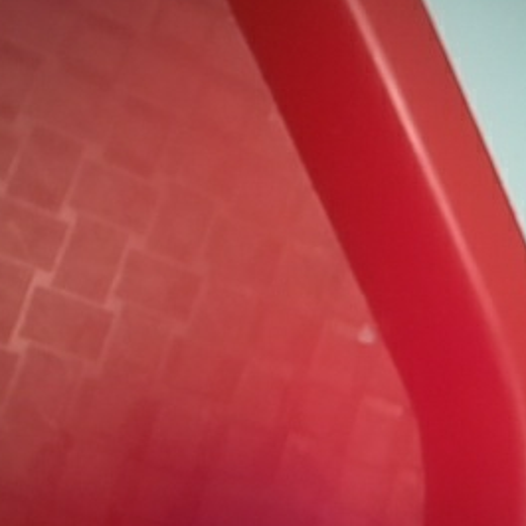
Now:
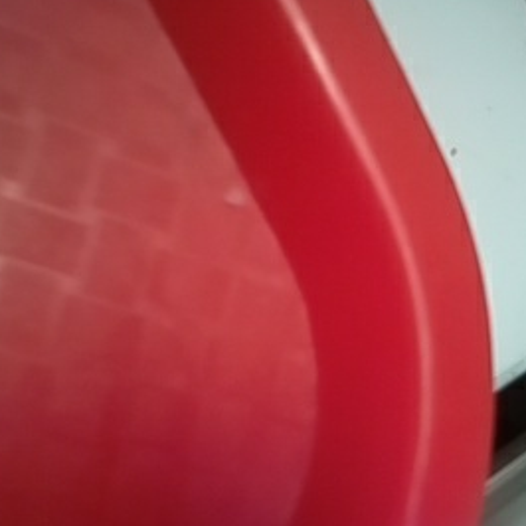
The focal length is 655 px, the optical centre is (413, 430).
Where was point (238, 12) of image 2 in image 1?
[387, 185]
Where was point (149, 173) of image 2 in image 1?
[294, 314]
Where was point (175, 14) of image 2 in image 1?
[325, 177]
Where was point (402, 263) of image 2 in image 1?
[516, 408]
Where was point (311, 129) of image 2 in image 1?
[444, 288]
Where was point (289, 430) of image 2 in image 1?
out of view
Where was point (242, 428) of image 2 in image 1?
out of view
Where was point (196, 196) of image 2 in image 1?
[333, 335]
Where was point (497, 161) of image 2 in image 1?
out of view
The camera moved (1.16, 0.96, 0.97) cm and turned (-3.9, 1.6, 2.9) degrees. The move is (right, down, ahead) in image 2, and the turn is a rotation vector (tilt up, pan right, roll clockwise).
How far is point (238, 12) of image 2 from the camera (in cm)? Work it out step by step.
Match in image 1: (387, 185)
Lens distortion: too large to triangulate
Depth ≈ 6.7 cm
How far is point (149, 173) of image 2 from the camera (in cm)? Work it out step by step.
Match in image 1: (294, 314)
Lens distortion: too large to triangulate
Depth ≈ 7.3 cm
